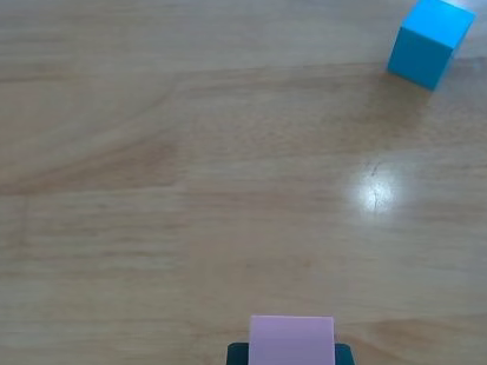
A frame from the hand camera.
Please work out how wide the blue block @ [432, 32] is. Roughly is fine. roughly 1 inch
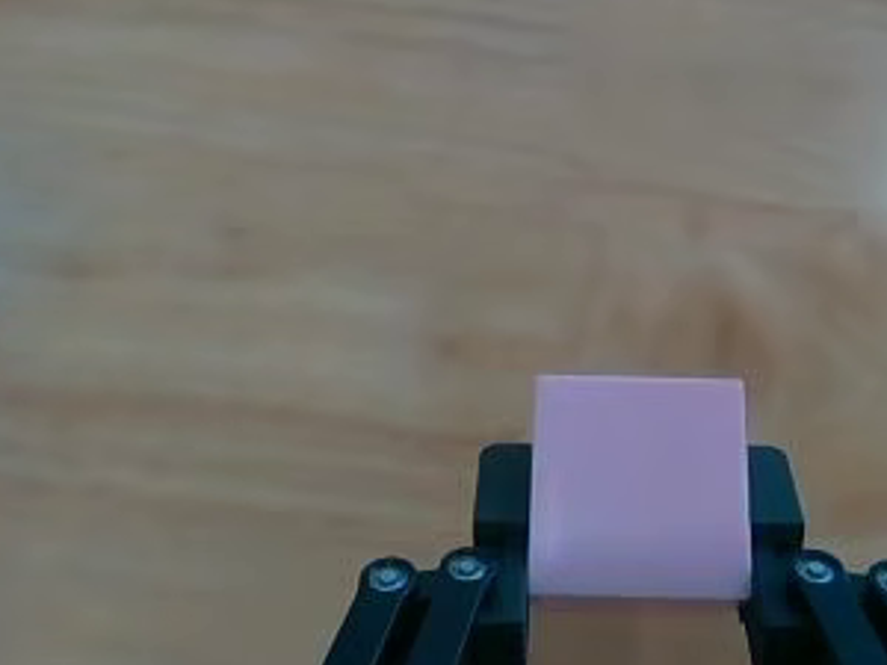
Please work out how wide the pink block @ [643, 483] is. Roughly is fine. roughly 1 inch
